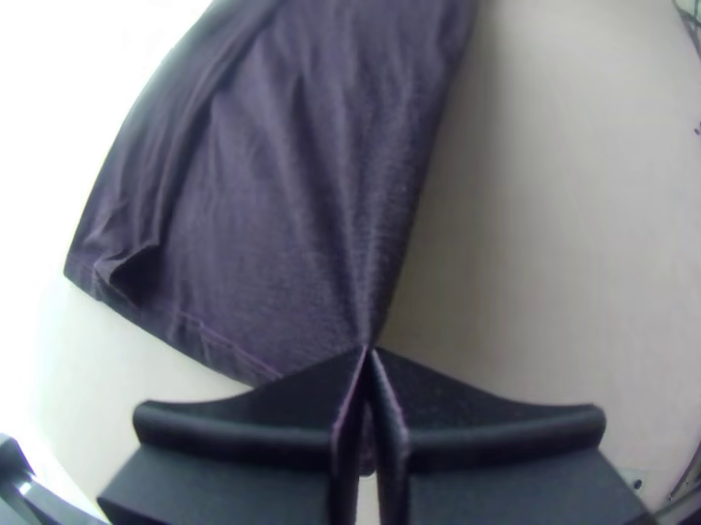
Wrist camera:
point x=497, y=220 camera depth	7.6 inches.
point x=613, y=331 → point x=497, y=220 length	4.2 inches.
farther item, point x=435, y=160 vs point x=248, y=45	Point x=248, y=45.
